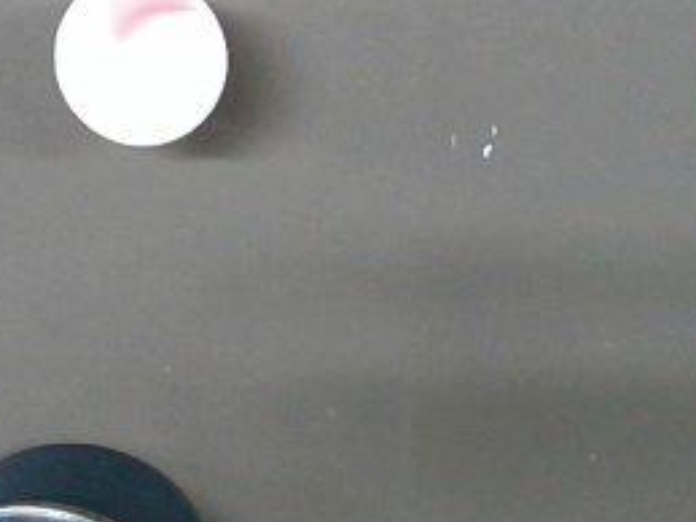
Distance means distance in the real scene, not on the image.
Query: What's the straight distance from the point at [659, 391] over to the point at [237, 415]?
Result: 23.2cm
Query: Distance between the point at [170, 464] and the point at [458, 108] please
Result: 25.4cm
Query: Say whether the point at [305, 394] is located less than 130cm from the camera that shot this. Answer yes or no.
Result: yes
